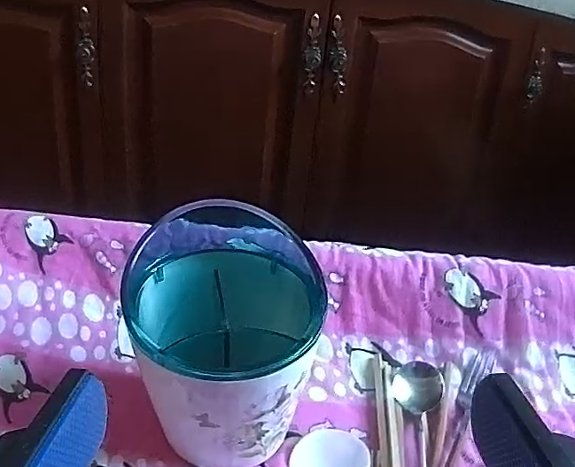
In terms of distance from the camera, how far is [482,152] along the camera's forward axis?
3.488ft

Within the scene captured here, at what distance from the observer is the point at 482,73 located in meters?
0.969

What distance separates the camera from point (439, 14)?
2.954ft

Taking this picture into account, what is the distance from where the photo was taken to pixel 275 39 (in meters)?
0.911

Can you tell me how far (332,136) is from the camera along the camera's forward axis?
102.2 centimetres

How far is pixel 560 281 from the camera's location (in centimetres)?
47.4

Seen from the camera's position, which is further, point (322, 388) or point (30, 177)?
point (30, 177)

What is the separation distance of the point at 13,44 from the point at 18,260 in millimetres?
606

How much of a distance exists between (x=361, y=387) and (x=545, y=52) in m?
0.843

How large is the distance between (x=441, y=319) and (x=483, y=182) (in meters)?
0.726

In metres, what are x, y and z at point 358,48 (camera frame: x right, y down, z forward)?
(0.126, -0.330, 0.929)

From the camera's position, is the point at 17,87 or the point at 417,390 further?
the point at 17,87

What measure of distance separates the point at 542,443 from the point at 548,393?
38.7cm

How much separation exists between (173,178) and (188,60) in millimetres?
239

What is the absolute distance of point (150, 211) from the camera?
3.545 ft

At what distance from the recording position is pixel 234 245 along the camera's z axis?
1.194ft

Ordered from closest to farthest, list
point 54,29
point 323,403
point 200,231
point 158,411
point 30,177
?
point 158,411 → point 200,231 → point 323,403 → point 54,29 → point 30,177

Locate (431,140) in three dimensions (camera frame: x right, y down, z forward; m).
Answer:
(0.282, -0.184, 1.039)

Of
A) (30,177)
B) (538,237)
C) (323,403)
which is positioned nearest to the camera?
(323,403)

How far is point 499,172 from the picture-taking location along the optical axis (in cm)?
109.2

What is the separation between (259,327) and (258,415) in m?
0.068

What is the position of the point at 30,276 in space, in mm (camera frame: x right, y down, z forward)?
(-224, 37, 439)

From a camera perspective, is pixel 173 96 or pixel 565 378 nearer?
pixel 565 378
